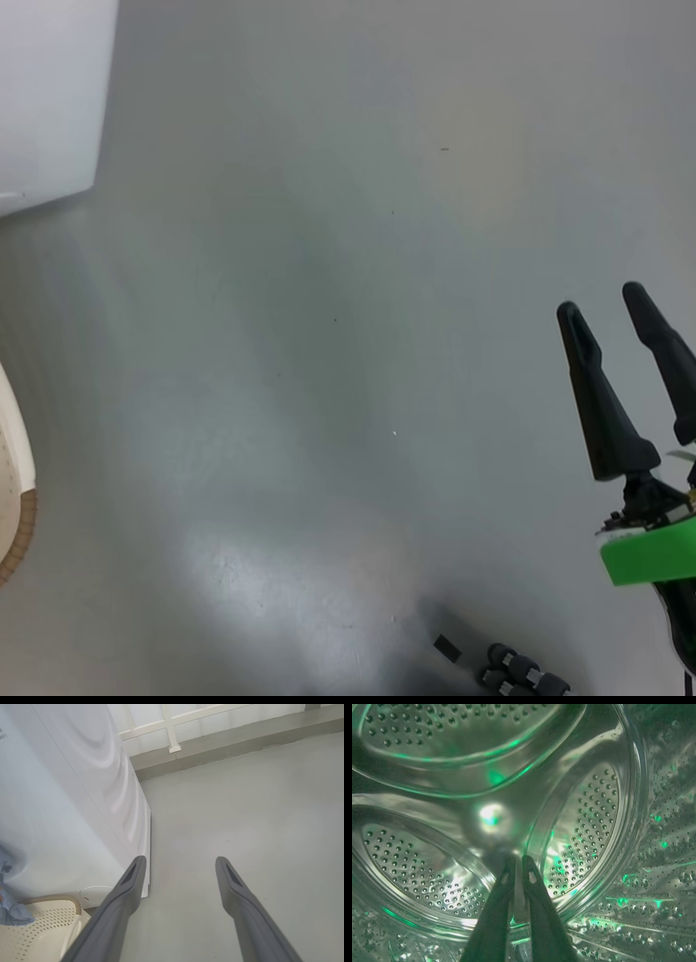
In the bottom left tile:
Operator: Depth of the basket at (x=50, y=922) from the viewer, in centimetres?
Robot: Roughly 49.5 cm
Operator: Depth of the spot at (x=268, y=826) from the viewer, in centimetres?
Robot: Roughly 59.5 cm
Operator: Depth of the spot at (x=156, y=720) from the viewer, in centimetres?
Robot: Roughly 102.8 cm
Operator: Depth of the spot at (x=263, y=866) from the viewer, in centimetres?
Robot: Roughly 49.2 cm
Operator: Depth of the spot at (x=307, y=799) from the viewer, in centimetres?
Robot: Roughly 63.5 cm
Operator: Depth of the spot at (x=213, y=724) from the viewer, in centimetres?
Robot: Roughly 112.6 cm
